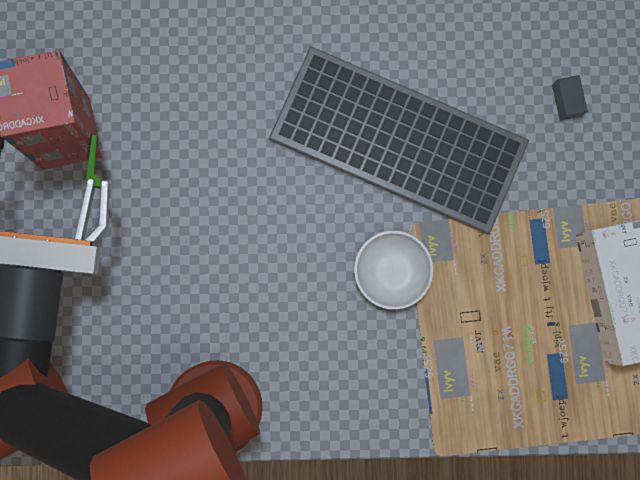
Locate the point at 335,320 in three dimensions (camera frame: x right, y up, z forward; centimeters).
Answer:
(1.9, -10.1, 107.3)

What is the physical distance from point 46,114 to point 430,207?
474mm

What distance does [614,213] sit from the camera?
1083mm

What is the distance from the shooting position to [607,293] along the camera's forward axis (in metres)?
1.008

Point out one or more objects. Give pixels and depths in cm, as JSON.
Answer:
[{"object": "bowl", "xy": [393, 270], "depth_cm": 107.1}, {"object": "keyboard", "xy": [399, 140], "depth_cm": 107.3}]

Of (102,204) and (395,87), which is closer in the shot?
(102,204)

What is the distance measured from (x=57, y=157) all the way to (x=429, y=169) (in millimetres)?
444

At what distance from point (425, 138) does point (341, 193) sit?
0.126m

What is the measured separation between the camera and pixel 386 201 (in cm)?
108.6

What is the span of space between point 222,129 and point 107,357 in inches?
12.61

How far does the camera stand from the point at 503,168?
3.510ft

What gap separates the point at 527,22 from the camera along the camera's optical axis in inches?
43.57

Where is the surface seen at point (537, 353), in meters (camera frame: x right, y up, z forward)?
(0.270, -0.141, 1.067)

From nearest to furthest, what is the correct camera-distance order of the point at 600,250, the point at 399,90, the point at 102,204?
the point at 102,204 → the point at 600,250 → the point at 399,90

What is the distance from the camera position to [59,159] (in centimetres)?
98.2

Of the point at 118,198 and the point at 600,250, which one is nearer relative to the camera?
the point at 600,250

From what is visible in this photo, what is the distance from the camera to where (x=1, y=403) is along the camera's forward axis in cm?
84.6

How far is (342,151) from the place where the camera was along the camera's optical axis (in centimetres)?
107.1
